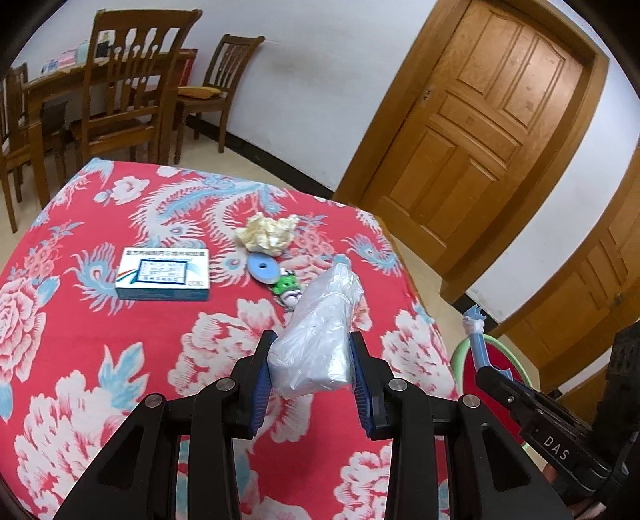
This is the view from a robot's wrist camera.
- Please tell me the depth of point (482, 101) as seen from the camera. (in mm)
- It's roughly 893 mm from the lens.
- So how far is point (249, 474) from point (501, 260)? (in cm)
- Looks like 143.9 cm.
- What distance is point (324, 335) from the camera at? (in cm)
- The depth is 10.5 cm.
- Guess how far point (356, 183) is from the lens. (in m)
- I'd estimate 1.357 m.
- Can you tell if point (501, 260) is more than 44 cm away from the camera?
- Yes.
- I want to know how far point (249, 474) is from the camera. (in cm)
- Around 12.8 cm.
